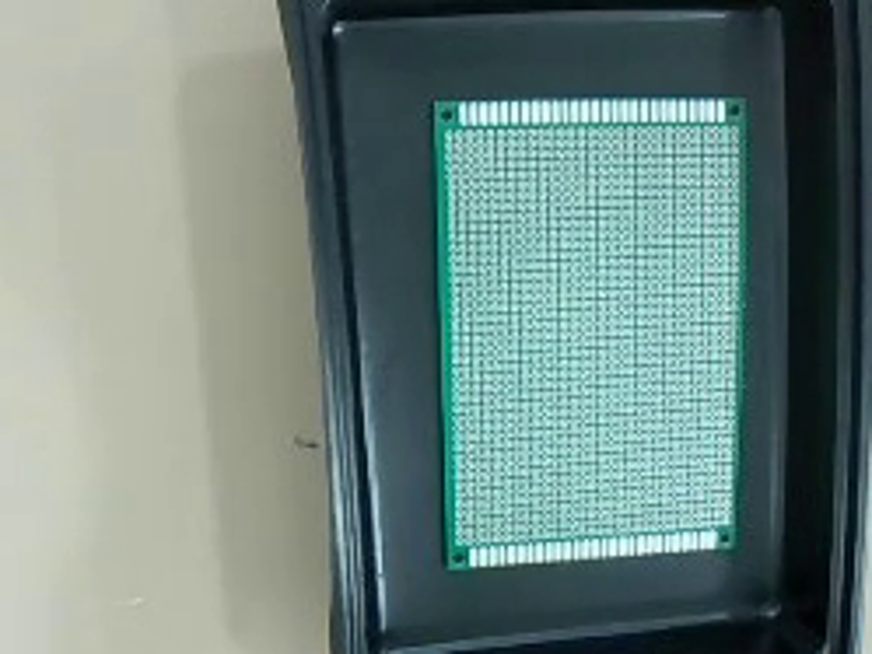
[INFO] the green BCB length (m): 0.12
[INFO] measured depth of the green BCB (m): 0.31
